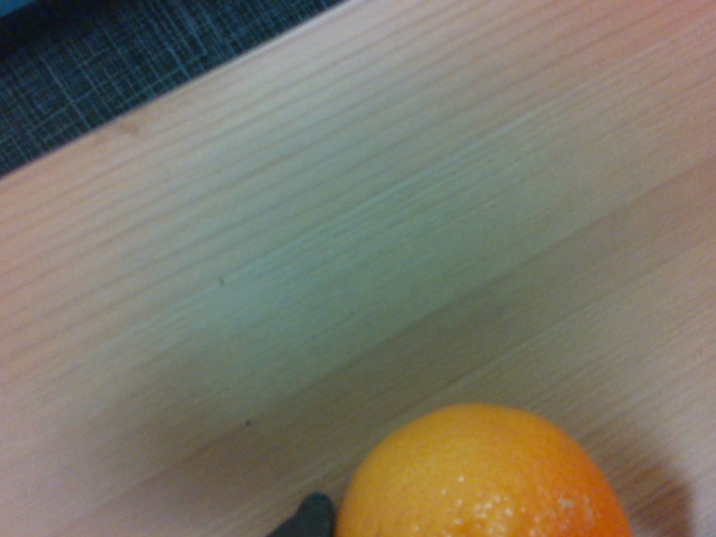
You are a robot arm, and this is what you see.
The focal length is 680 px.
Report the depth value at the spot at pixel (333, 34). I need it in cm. Its depth is about 12.9 cm.
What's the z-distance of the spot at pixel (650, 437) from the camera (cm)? Its depth is about 13.6 cm.
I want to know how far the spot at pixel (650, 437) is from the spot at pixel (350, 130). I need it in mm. approx 84 mm
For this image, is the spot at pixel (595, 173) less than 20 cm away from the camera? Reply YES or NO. YES.
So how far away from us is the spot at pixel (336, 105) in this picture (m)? 0.129 m from the camera.
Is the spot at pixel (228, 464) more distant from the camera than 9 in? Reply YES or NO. NO.
